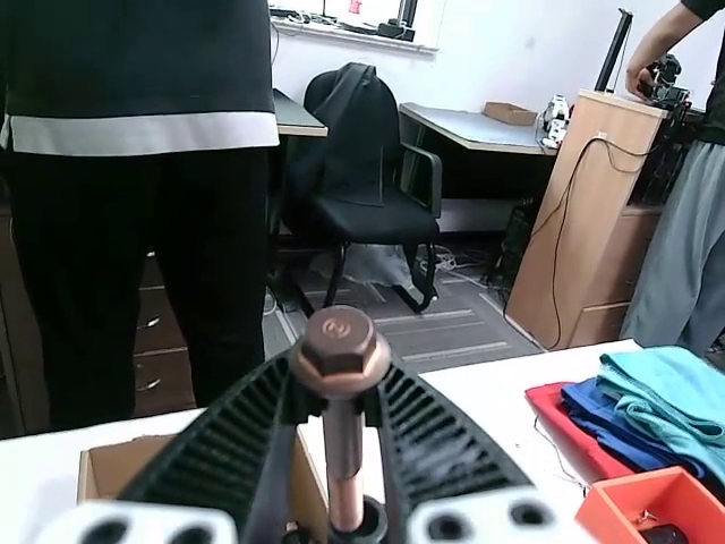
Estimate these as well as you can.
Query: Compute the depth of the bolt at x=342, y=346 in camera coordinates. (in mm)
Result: About 111 millimetres.
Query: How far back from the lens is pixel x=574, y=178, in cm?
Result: About 173.1 centimetres.
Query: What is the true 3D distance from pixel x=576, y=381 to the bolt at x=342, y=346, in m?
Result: About 0.560 metres.
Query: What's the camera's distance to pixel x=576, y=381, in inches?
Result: About 23.5 inches.
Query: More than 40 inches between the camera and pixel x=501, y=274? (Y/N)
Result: Y.
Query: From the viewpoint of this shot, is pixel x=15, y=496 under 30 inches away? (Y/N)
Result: Y.
